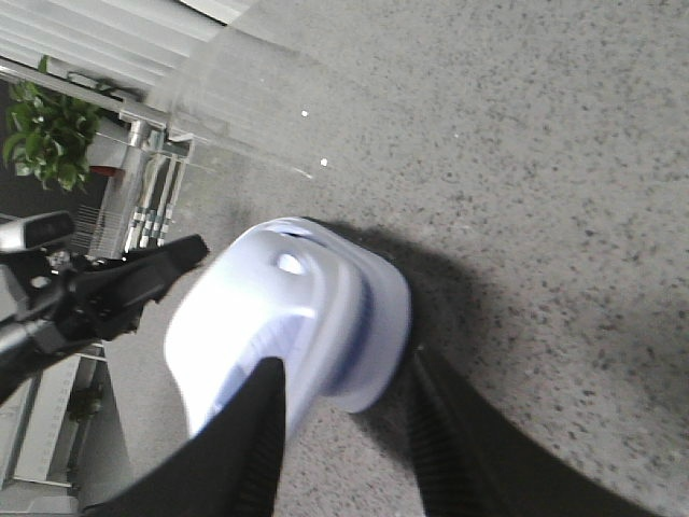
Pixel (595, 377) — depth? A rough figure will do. 0.18 m.
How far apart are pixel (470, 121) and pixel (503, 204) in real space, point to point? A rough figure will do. 0.06 m.
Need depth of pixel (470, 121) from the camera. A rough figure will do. 0.27 m.
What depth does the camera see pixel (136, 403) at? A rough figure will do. 0.74 m.
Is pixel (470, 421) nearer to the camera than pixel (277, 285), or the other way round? Pixel (470, 421).
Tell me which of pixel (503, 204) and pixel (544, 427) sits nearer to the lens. Pixel (544, 427).
